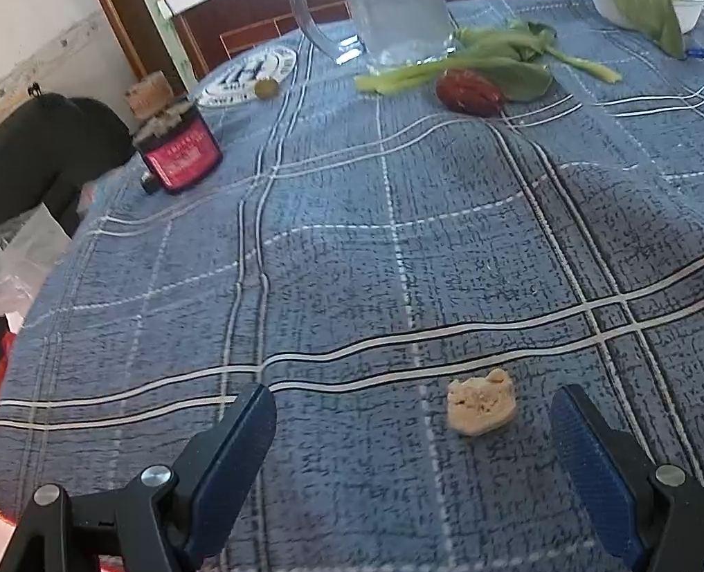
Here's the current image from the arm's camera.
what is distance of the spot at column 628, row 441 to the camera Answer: 7.3 cm
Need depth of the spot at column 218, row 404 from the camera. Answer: 17.0 cm
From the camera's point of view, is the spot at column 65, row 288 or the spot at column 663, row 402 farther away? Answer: the spot at column 65, row 288
